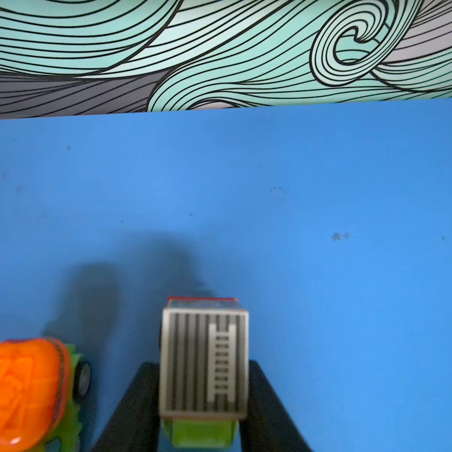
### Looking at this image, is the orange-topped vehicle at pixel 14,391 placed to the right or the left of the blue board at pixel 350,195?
left

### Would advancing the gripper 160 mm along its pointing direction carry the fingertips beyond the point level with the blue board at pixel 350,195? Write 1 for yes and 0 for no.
1

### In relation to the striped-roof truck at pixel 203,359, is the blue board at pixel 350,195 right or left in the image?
right

